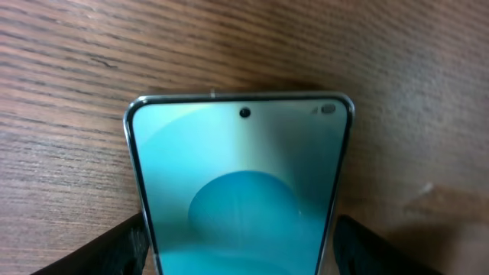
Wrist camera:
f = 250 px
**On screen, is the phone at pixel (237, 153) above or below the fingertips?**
Above.

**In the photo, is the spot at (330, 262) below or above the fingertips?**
Below.

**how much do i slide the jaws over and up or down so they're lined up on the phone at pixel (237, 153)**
0.1 cm left and 3.4 cm up.

